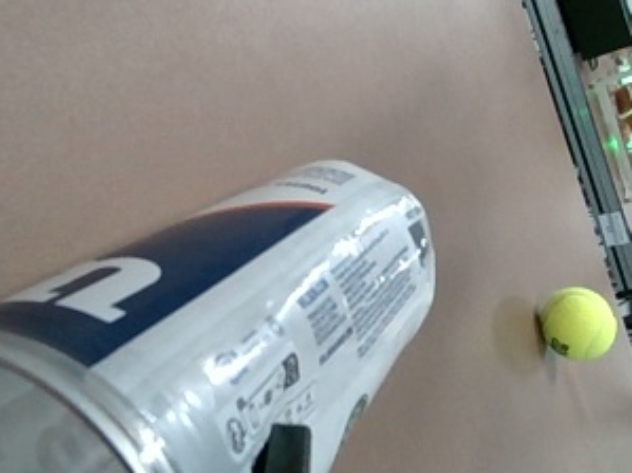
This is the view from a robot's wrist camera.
**Give the 3D distance separating the can at (239, 311) and the surface at (588, 62). Measure in inches.**
74.6 inches.

**From this vantage point, how far off is the can at (239, 311), in inches?**
6.4 inches.

**How much distance separates the camera from the surface at (588, 62), in inches?**
74.5 inches.

**depth of the surface at (277, 290)
Measure in inches.**
6.9 inches.

